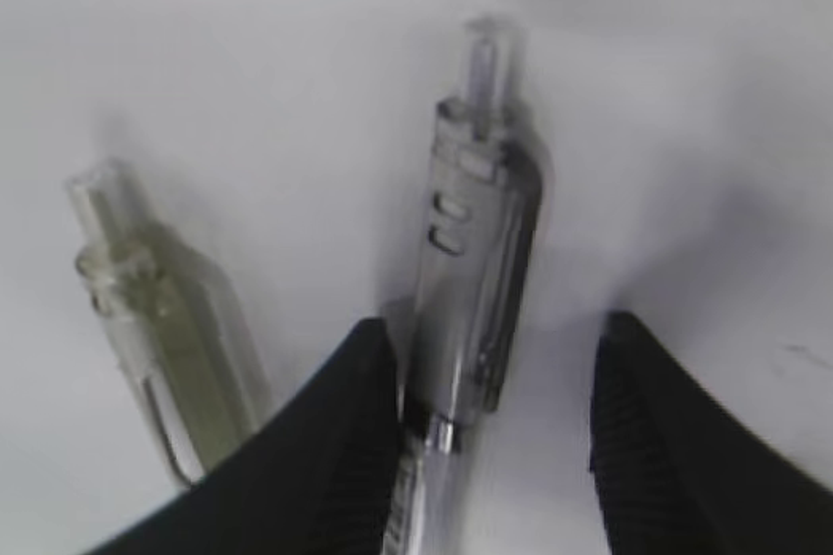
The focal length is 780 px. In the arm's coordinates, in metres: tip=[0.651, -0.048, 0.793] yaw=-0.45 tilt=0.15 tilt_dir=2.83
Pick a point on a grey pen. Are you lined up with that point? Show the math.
Grey pen: pixel (471, 240)
Going straight down, the gripper lands at: (491, 338)
Gap right in the image ≈ -0.001 m
Gap up in the image ≈ 0.023 m
Image right, in the arm's axes = (cos(yaw), sin(yaw)) = (cos(-0.45), sin(-0.45)) = (0.900, -0.435)
Image up, in the arm's axes = (-sin(yaw), cos(yaw)) = (0.435, 0.900)
Move = gap right × image right + gap up × image up = -0.001 × (0.900, -0.435) + 0.023 × (0.435, 0.900) = (0.009, 0.021) m
New position = tip + move = (0.651, -0.048) + (0.009, 0.021) = (0.660, -0.027) m
Distance to move = √(0.009² + 0.021²) = 0.023 m
Lined up (within 0.02 m)? 0.023 ≥ 0.02, so no
